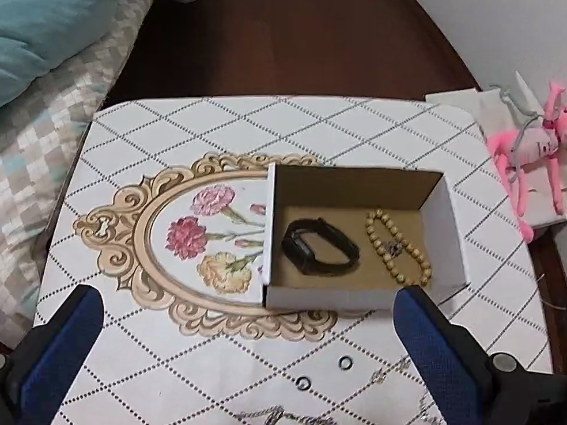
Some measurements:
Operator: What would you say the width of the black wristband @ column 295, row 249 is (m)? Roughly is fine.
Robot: Around 0.07 m
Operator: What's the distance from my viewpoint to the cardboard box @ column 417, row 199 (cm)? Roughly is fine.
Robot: Around 35 cm
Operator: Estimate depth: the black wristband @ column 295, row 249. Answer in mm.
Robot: Around 327 mm
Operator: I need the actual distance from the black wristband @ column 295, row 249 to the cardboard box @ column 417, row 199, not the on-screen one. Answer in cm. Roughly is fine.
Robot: Around 15 cm
